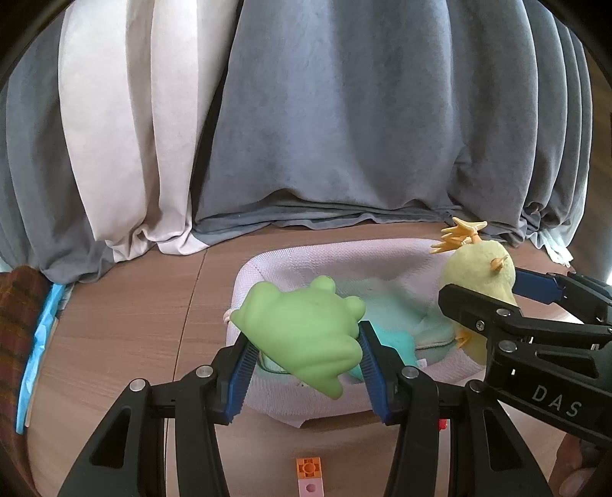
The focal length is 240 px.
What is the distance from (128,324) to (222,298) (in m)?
0.174

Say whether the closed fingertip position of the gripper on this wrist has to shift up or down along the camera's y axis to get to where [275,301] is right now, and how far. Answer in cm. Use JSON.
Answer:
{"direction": "up", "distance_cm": 2.1}

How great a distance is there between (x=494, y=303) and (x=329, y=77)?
0.375m

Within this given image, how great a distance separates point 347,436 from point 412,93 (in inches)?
18.56

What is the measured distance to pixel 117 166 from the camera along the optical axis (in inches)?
9.66

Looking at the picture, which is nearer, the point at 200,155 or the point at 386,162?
the point at 200,155

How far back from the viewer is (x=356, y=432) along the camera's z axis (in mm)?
193

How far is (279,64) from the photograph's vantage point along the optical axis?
0.718 feet

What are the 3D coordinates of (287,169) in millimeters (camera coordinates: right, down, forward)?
(-30, -148, 345)

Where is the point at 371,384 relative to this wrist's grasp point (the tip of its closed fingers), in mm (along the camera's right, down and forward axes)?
(25, 10, -52)

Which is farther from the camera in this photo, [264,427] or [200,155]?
[200,155]

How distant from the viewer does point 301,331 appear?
0.243 feet

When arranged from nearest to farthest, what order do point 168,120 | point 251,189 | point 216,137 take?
1. point 168,120
2. point 216,137
3. point 251,189

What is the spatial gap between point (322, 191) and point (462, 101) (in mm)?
341

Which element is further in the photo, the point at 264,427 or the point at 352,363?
the point at 264,427

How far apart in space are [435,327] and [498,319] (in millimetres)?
191

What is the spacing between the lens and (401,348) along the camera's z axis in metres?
0.212

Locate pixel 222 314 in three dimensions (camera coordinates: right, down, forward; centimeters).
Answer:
(-11.9, 7.0, 31.3)

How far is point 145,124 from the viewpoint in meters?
0.246

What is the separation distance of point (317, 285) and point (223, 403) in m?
0.070

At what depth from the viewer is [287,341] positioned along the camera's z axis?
0.236 ft

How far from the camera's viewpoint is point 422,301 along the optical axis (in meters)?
0.243

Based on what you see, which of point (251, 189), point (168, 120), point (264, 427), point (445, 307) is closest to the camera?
point (445, 307)

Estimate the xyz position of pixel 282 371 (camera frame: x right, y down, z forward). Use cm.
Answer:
(-2.4, 10.8, 22.3)

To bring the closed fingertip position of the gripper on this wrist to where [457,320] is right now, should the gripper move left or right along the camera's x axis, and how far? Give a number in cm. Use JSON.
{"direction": "right", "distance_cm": 7.9}

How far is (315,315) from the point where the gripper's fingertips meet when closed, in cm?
5.3

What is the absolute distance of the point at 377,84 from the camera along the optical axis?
29.7cm
